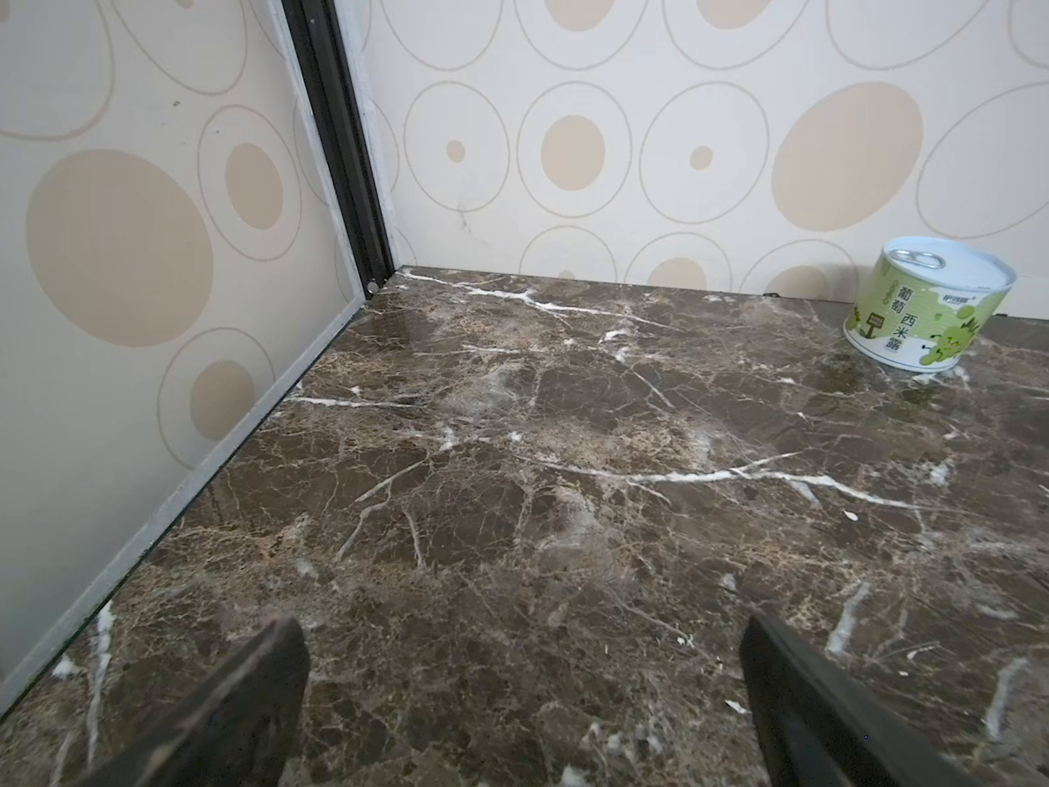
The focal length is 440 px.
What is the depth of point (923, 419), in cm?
28.3
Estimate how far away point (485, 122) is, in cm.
39.9
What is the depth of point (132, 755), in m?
0.061
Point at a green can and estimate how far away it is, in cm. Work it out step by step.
Pixel: (939, 285)
Endpoints: (896, 366), (960, 242)
Size in the image = √((960 - 896)² + (366 - 242)²) = 140 px
Real size ≈ 9.5 cm
Depth = focal length · real size / size in the image = 440 · 9.5 / 140 = 29.9 cm
